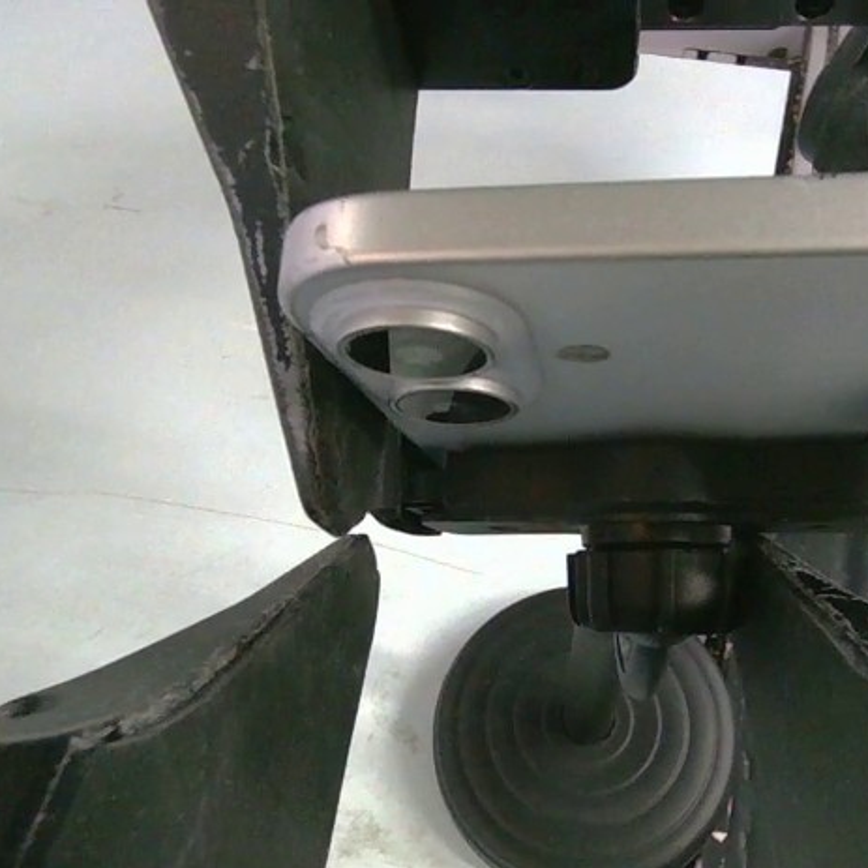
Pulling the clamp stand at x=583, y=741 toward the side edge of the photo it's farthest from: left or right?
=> Left
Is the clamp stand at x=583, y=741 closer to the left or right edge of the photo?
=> Right
